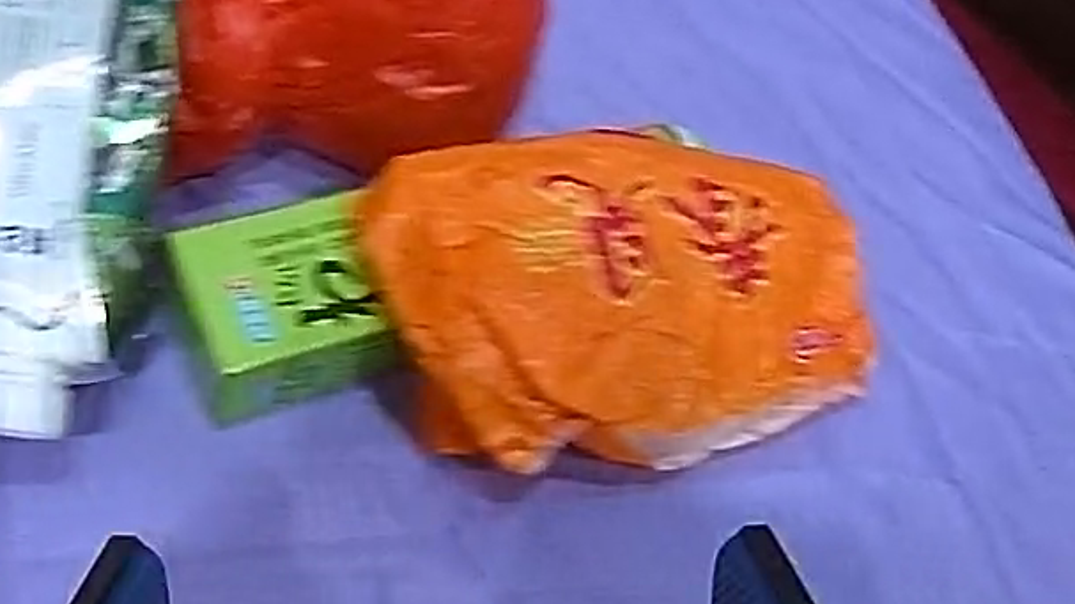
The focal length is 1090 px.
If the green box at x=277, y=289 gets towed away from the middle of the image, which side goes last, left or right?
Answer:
Right
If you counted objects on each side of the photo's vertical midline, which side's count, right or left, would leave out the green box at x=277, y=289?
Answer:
Right
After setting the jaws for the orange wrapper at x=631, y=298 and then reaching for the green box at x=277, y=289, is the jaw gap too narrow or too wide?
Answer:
Too wide
